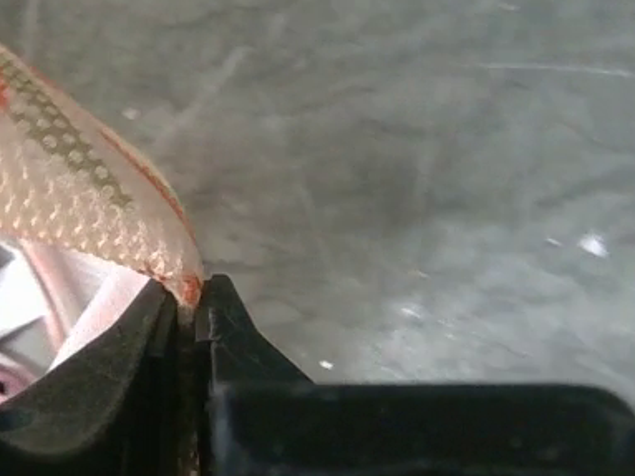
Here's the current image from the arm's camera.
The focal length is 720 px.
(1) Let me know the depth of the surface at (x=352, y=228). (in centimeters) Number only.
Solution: 19.3
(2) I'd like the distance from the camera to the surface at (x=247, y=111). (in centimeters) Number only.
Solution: 19.8
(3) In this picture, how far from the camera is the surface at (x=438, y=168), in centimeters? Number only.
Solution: 17.8
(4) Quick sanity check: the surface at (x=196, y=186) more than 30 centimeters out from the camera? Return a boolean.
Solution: False
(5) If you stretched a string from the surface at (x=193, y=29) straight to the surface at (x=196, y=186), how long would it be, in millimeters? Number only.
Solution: 46
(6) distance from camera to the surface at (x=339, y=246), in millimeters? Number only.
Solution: 196
